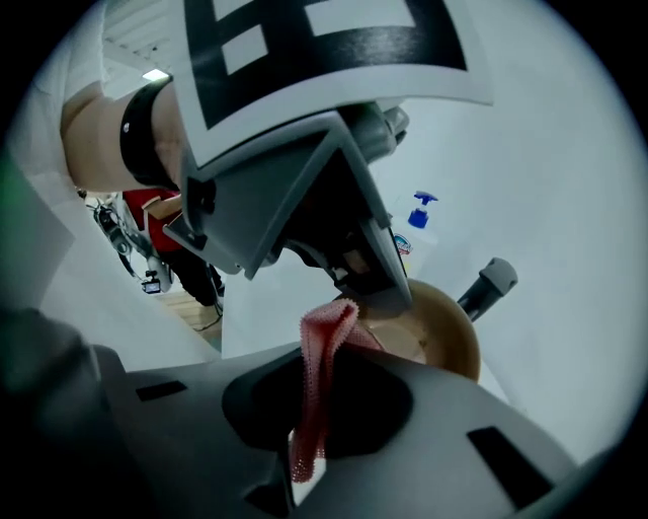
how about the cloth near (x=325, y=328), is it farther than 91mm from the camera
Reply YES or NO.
NO
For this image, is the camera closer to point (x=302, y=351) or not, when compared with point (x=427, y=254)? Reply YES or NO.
YES
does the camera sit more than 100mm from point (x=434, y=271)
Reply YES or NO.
YES
